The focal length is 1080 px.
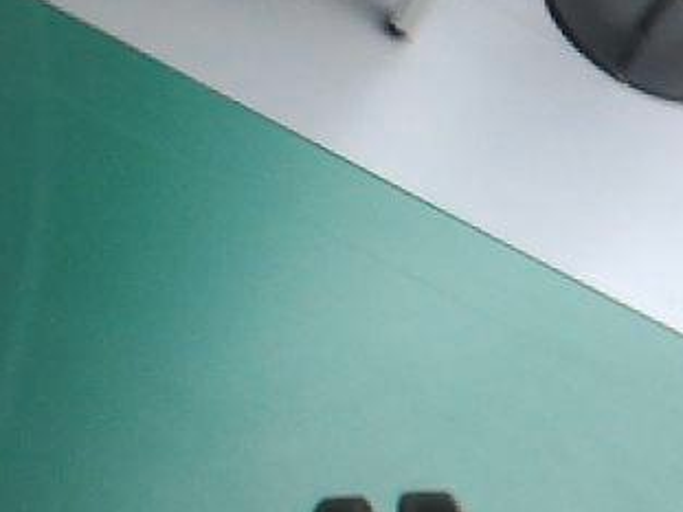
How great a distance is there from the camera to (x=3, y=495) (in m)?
0.36

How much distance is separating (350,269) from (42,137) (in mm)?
143

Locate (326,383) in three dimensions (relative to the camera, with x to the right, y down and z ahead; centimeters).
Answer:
(-0.6, 5.2, 44.0)

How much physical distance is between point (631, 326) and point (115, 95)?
272 millimetres

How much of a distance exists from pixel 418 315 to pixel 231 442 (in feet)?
0.39

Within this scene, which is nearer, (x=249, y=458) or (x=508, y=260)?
(x=249, y=458)

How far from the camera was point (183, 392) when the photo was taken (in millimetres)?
411

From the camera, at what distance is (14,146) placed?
457 millimetres

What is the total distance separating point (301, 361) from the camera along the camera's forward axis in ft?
1.45

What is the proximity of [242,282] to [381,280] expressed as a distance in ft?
0.22

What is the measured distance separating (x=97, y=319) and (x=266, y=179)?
12.0cm

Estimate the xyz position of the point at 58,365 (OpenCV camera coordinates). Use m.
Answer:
(-0.103, 0.040, 0.398)

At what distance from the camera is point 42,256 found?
1.402 ft

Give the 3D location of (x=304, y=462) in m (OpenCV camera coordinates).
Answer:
(-0.014, 0.079, 0.411)

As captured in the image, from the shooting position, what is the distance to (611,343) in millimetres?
523

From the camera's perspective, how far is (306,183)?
512 mm

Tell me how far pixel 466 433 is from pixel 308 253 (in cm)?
10.6

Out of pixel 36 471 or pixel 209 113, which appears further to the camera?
pixel 209 113

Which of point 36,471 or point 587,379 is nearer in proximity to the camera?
point 36,471

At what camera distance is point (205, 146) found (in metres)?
0.50

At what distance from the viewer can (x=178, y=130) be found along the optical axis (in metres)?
0.50
